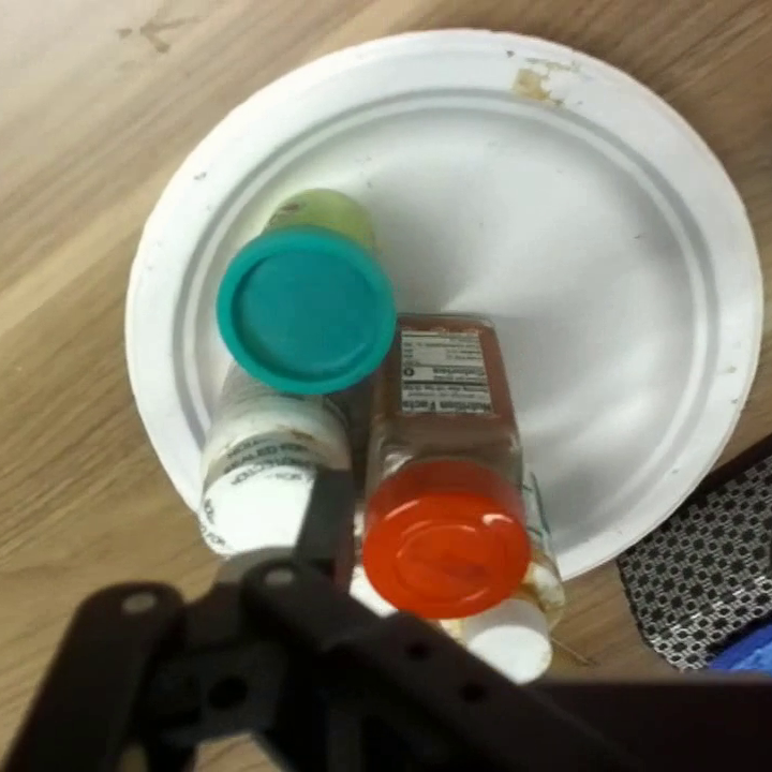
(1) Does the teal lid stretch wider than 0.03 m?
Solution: Yes.
